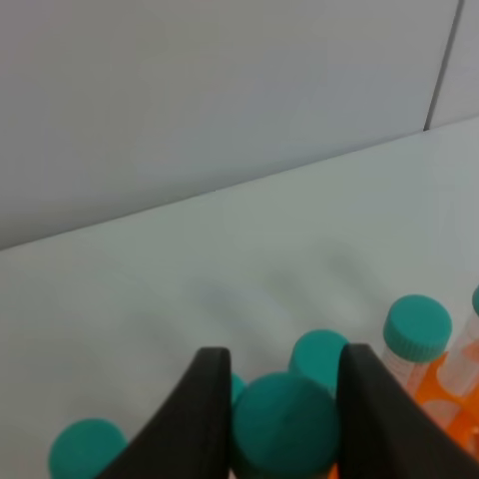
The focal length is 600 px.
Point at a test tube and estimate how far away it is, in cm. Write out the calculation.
Pixel: (417, 329)
Opposite edges: (386, 322), (437, 357)
Span in pixels = √((437 − 386)² + (357 − 322)²) = 62 px
Real span ≈ 1.9 cm
Depth = focal length × real span ÷ span in pixels = 600 × 1.9 ÷ 62 = 18.4 cm
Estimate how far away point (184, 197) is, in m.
0.387
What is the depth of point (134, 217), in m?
0.367
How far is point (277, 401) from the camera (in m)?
0.107
